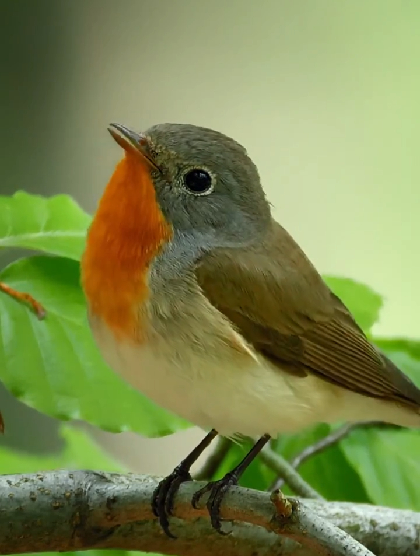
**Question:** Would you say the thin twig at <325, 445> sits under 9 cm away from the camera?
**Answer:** no

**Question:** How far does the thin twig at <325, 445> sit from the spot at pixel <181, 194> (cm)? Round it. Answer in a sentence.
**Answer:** The segment joining the spot at pixel <181, 194> and the thin twig at <325, 445> has a length of 6 cm.

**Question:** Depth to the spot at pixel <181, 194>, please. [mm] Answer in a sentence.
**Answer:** The camera sees the spot at pixel <181, 194> at a depth of 183 mm.

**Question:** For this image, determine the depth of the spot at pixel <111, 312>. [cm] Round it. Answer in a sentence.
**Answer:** The distance between the lens and the spot at pixel <111, 312> is 17 cm.

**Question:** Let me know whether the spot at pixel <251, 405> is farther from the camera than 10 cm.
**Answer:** yes

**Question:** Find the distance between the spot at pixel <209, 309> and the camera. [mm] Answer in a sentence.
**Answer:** Measured from the camera, the spot at pixel <209, 309> is 174 mm away.

